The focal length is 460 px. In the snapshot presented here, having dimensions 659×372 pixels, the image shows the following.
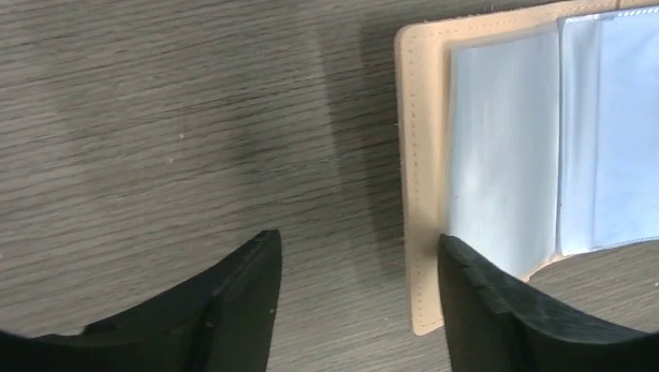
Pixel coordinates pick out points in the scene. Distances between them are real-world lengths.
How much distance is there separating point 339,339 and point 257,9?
129 mm

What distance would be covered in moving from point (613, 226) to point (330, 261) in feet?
0.379

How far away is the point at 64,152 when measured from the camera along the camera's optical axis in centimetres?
15.4

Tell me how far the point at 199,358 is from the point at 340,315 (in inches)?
4.48

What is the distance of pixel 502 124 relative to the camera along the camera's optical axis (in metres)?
0.146

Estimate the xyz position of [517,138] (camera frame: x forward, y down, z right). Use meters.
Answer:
(0.151, -0.016, 0.064)

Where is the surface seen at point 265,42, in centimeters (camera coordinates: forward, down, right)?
(15.2, -4.6, -2.0)

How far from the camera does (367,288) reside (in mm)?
185

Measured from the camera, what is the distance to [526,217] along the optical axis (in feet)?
0.538

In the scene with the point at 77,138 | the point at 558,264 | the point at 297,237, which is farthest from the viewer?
the point at 558,264

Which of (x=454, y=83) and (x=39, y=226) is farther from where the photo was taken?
(x=39, y=226)

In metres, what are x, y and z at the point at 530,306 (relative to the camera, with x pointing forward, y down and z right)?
(0.084, 0.023, 0.038)

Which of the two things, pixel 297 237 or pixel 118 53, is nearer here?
pixel 118 53

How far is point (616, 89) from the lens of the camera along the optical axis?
0.525 feet

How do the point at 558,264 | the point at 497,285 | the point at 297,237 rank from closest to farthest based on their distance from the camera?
the point at 497,285 < the point at 297,237 < the point at 558,264

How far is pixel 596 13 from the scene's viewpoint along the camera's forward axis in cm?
15.9

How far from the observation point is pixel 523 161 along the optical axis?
155 millimetres

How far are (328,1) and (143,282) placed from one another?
0.385 ft

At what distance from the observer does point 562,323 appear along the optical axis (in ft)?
0.241

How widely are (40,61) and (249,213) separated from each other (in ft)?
0.258

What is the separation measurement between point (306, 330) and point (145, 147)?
92 millimetres

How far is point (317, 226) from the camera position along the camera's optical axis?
0.570ft
